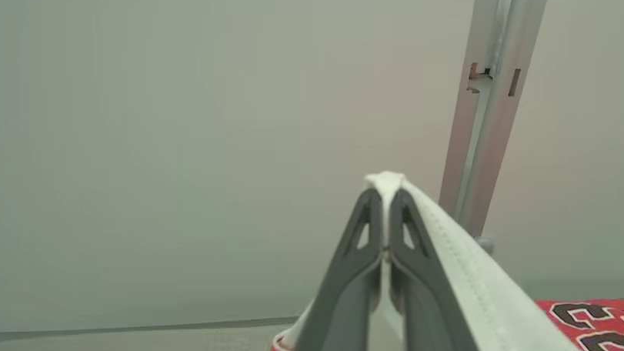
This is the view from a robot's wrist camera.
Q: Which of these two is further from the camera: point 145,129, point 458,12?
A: Point 145,129.
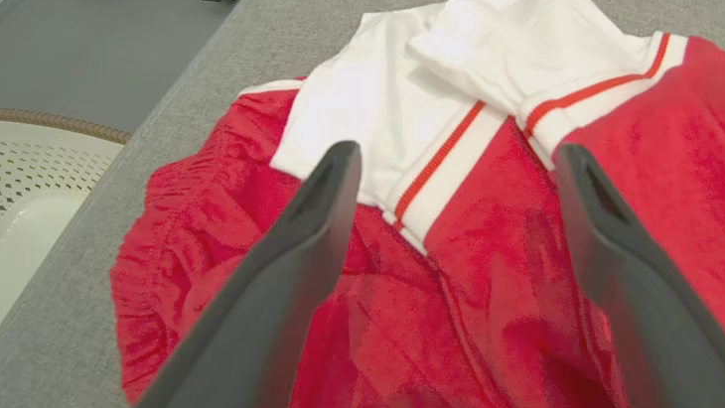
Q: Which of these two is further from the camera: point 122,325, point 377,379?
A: Point 122,325.
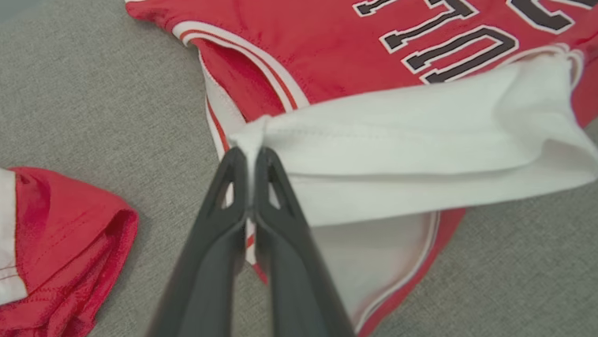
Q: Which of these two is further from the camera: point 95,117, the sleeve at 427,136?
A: Point 95,117.
